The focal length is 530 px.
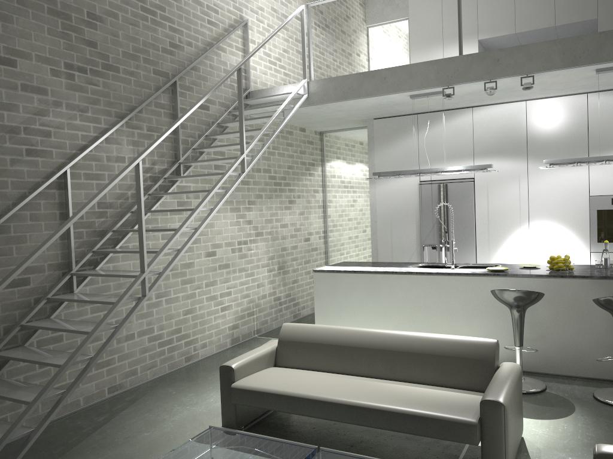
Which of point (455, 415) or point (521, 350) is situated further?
point (521, 350)

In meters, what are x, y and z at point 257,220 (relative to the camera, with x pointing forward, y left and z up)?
(7.26, 0.67, 0.13)

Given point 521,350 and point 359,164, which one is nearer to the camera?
point 521,350

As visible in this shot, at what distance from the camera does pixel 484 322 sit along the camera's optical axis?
17.7ft

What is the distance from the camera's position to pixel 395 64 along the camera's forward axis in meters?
10.7

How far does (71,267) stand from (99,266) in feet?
0.92

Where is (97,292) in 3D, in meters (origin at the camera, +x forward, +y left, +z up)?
(4.90, 1.93, -0.58)

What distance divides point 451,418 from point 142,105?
4079 millimetres

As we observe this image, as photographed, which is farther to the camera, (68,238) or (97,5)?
(97,5)

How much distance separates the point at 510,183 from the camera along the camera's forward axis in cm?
699

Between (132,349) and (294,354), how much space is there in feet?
5.98

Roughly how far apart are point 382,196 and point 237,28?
3.07 metres

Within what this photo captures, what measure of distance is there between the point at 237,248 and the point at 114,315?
2.09 metres

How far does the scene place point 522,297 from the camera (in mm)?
4626

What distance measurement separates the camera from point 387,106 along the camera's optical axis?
692cm

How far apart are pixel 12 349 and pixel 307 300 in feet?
16.3

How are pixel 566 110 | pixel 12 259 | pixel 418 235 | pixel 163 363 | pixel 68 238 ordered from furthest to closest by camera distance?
1. pixel 418 235
2. pixel 566 110
3. pixel 163 363
4. pixel 68 238
5. pixel 12 259

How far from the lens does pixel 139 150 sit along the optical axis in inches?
212

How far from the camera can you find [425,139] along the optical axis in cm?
749

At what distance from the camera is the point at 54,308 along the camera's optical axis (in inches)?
177

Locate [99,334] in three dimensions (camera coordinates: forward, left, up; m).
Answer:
(4.92, 1.92, -0.97)

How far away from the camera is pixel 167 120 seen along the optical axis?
5748mm

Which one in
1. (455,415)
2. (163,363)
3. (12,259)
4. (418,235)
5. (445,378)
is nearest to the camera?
(455,415)
